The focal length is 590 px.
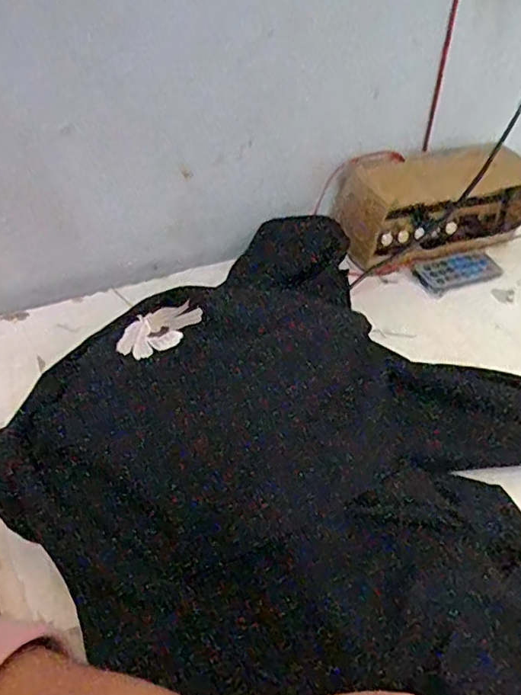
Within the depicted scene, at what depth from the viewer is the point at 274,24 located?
447 millimetres

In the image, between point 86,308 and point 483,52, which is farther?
point 483,52

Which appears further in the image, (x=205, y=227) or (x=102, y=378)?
(x=205, y=227)

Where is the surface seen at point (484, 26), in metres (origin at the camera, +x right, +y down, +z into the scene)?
(0.196, -0.282, 0.550)

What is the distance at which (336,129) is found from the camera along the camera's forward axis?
545 millimetres

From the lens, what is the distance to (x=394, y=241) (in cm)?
57.4

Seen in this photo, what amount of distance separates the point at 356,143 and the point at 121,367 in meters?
0.324

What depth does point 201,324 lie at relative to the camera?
0.405 m

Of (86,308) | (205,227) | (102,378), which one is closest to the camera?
(102,378)

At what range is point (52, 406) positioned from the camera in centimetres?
36.6

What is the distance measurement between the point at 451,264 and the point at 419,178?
0.086 meters

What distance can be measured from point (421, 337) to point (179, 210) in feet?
0.784

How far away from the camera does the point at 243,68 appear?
456 millimetres

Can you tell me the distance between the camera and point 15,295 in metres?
0.530

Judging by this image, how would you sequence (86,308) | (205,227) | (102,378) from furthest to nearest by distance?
(205,227), (86,308), (102,378)

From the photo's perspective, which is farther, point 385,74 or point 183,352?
point 385,74

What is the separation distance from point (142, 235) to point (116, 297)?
62 millimetres

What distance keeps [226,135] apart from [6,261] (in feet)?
0.695

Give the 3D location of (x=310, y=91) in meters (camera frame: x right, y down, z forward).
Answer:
(0.041, -0.212, 0.510)

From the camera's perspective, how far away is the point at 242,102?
0.479 metres

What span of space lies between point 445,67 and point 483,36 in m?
0.040

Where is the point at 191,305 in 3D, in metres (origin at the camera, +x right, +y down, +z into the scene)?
(-0.049, -0.030, 0.419)

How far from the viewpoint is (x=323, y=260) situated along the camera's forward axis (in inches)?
19.09
